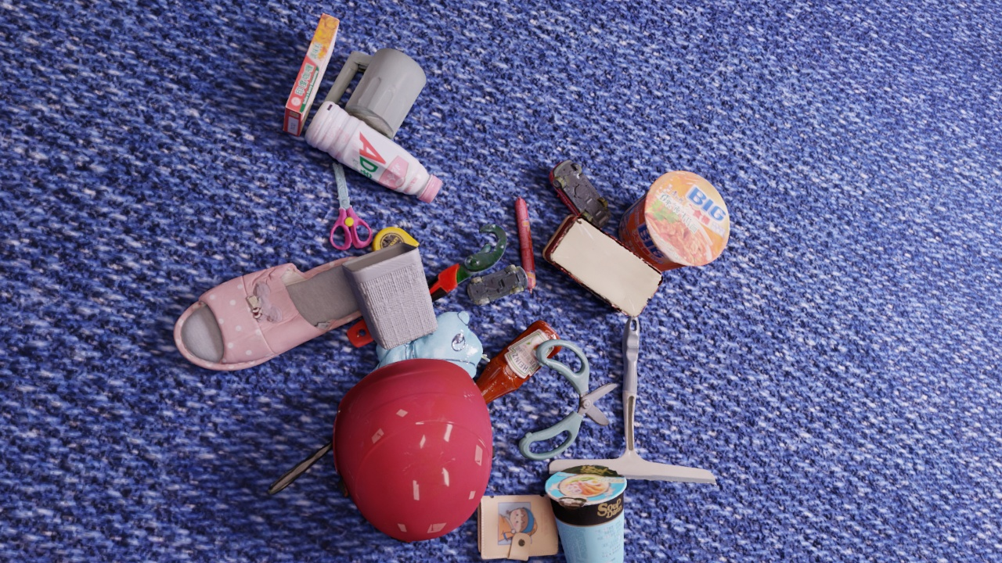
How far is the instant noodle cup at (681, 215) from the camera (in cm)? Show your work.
Opposite edges: (620, 221), (730, 220)
True size across the line of sight ≈ 17.2 cm
Size in pixels = √((730 - 620)² + (221 - 220)²) = 110 px
Focal length ≈ 720 px
Depth = focal length × true size / size in pixels = 720 × 17.2 / 110 = 112.6 cm
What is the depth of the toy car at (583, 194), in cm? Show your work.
Opposite edges: (557, 164), (603, 226)
True size across the line of sight ≈ 12.2 cm
Size in pixels = √((603 - 557)² + (226 - 164)²) = 77 px
Depth = focal length × true size / size in pixels = 720 × 12.2 / 77 = 114.1 cm
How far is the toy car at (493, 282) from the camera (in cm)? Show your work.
Opposite edges: (467, 294), (526, 274)
True size across the line of sight ≈ 9.1 cm
Size in pixels = √((526 - 467)² + (294 - 274)²) = 62 px
Depth = focal length × true size / size in pixels = 720 × 9.1 / 62 = 105.7 cm
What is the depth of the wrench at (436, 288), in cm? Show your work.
Opposite edges: (346, 334), (506, 234)
True size across the line of sight ≈ 26.6 cm
Size in pixels = √((506 - 346)² + (334 - 234)²) = 189 px
Depth = focal length × true size / size in pixels = 720 × 26.6 / 189 = 101.3 cm
